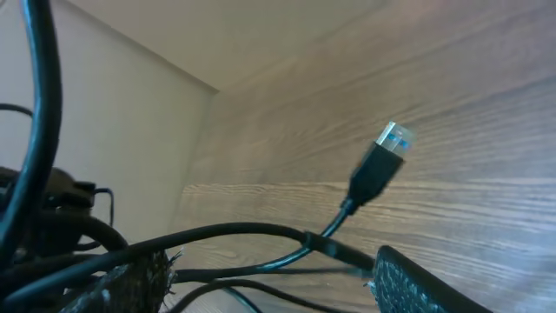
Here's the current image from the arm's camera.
Which is closest to the camera between the point at 451,221 and the point at 15,164?

the point at 451,221

How far is the point at 15,164 to the point at 441,193? (in m) Round it.

1.03 meters

What's the range from the camera to the point at 441,193? (in m) Round it.

0.35 meters

Along the viewing direction, how far away is the point at 346,29? (in m) Round it.

0.62 meters

Camera distance of the point at 248,44? (in m) Round it.

0.80 meters

How far is it from the point at 512,186 over to the point at 346,29? (in m) Round it.

0.46 meters

